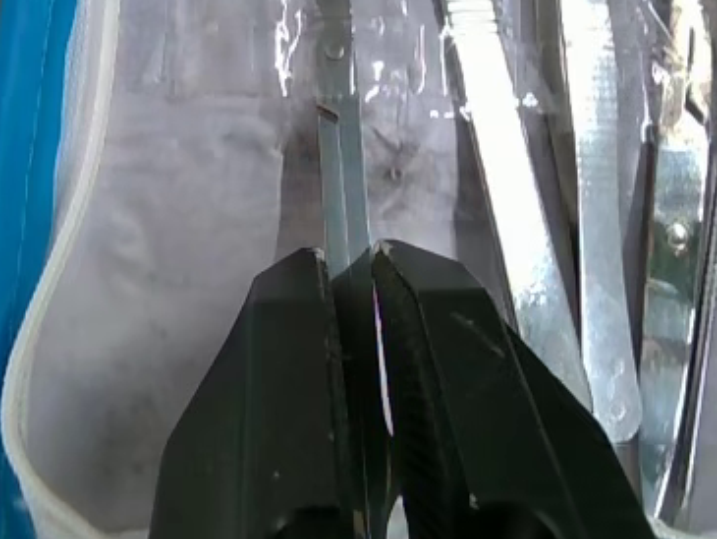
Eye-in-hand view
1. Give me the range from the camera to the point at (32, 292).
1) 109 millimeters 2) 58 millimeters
1) 109 millimeters
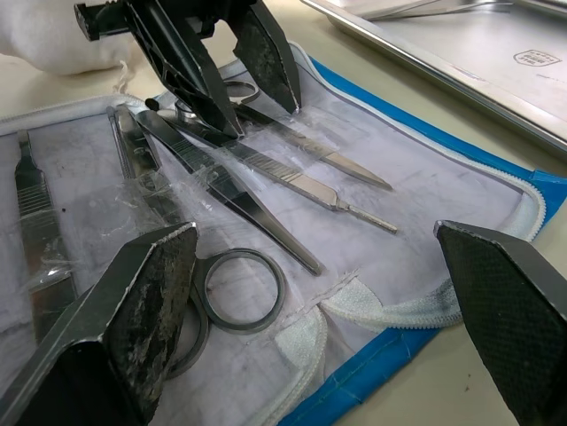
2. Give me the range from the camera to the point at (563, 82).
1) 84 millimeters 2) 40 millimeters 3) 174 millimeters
3) 174 millimeters
